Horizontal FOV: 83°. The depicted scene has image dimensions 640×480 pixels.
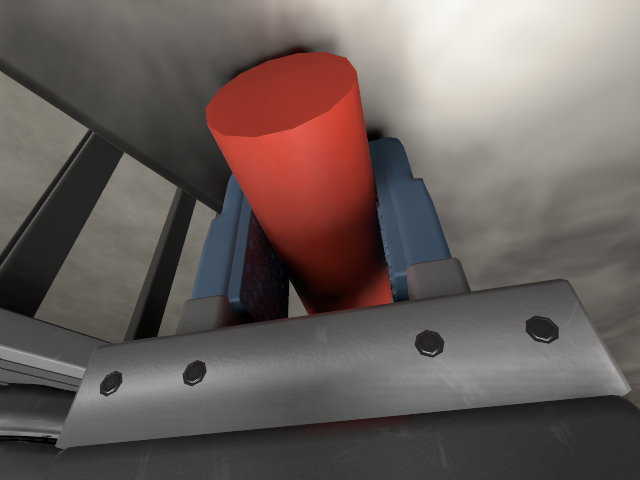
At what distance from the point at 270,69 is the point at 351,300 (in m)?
0.073

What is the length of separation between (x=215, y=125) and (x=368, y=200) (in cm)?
4.3

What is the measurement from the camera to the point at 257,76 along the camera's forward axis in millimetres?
90

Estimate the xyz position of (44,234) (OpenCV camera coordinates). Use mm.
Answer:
(-176, -4, 230)

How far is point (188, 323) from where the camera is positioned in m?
0.082

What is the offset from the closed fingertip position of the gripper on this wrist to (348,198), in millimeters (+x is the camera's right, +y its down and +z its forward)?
(6, 6, -42)

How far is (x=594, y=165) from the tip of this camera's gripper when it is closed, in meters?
0.100

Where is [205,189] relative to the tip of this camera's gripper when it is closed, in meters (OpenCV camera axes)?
(-0.045, -0.003, 0.005)

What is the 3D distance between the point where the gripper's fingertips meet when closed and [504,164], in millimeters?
67

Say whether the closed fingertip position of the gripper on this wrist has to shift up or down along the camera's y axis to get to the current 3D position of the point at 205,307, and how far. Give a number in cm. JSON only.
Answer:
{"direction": "down", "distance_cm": 3.2}

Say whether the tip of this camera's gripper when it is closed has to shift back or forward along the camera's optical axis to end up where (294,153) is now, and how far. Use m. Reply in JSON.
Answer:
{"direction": "back", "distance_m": 0.056}

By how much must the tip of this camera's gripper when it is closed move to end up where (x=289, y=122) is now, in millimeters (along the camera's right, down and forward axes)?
(-8, -7, -58)

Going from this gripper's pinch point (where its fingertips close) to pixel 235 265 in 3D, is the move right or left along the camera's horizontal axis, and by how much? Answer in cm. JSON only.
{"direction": "left", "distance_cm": 2.3}

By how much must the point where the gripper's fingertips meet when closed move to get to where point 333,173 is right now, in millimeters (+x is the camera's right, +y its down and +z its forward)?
(2, 1, -49)

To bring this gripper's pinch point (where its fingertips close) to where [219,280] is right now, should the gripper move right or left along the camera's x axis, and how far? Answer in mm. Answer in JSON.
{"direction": "left", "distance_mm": 26}

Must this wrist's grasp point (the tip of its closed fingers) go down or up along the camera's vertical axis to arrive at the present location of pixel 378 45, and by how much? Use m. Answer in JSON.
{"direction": "up", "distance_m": 0.037}

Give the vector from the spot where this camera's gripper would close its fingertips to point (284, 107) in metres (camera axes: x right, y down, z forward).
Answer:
(-0.009, -0.012, -0.054)

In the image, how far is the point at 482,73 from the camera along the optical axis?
0.105 meters

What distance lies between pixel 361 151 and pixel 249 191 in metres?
0.029

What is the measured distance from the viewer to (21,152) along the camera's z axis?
1.147 metres
